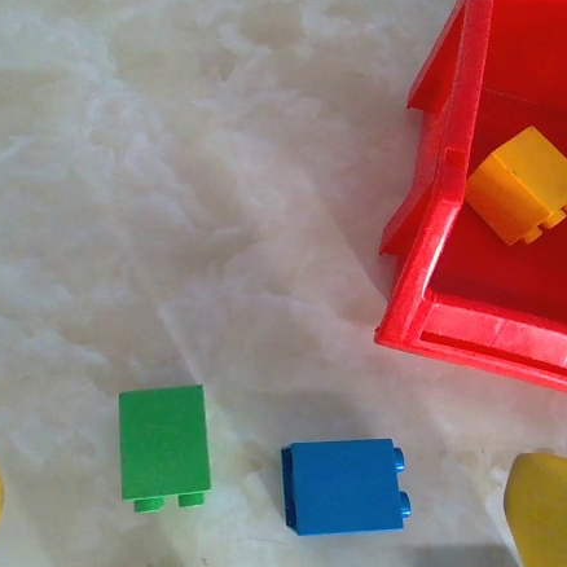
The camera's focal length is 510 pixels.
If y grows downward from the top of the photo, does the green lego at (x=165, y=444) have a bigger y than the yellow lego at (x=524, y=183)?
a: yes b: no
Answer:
a
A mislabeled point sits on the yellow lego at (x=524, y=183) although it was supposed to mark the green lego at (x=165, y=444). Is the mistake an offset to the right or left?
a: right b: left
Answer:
a
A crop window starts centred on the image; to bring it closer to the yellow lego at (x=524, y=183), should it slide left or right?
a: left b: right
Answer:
b
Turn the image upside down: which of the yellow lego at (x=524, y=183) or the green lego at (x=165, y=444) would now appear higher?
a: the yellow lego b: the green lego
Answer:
b
